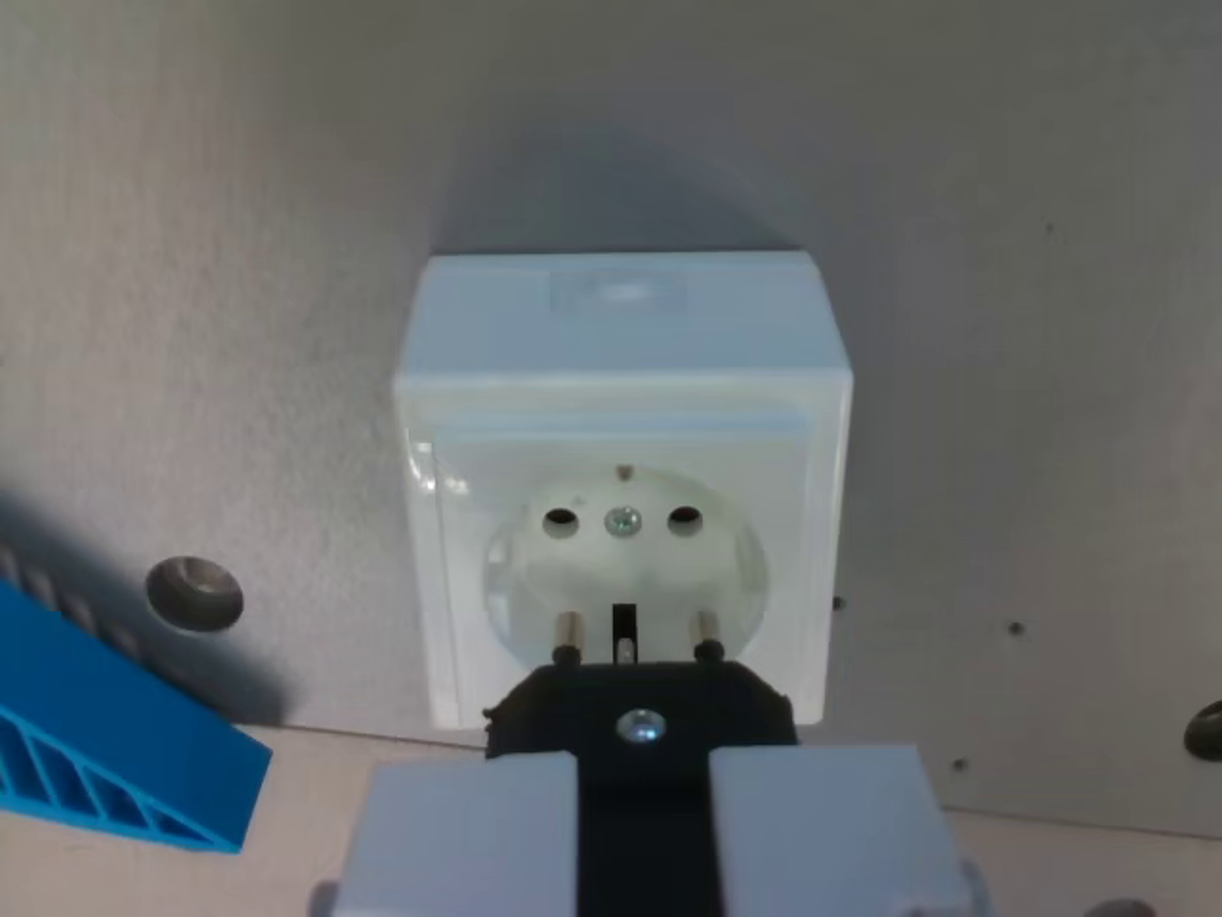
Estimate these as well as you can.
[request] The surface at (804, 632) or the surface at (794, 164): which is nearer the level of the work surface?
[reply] It's the surface at (794, 164).
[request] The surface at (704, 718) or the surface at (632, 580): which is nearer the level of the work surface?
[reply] The surface at (632, 580) is lower.
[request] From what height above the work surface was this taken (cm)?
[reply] The camera is at 18.6 cm.
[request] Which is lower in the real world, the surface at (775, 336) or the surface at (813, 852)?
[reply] It's the surface at (775, 336).
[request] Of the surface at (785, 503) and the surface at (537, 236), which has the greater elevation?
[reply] It's the surface at (785, 503).
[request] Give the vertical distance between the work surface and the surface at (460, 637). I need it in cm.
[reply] Its height is 4.8 cm.
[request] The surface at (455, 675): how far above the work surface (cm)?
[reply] It's 4.8 cm up.
